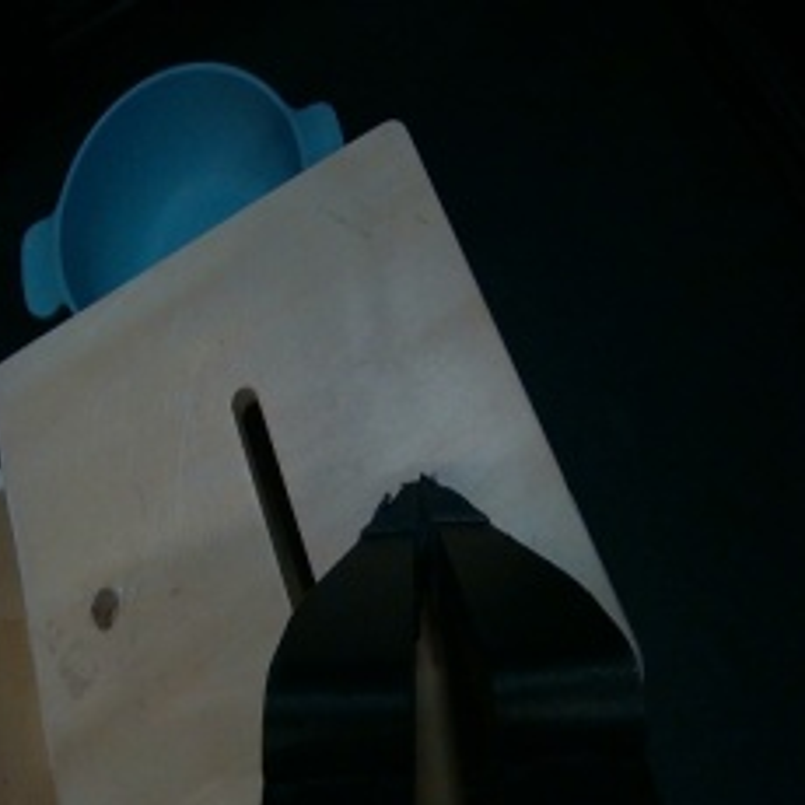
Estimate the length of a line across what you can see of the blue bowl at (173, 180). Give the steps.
Physical span ≈ 13.0 cm
Edge pixels: (22, 252), (274, 93)
Apparent span = sqrt((274 - 22)^2 + (252 - 93)^2) = 298 px
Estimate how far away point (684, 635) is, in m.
0.226
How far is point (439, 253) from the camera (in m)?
0.162
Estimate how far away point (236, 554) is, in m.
0.152
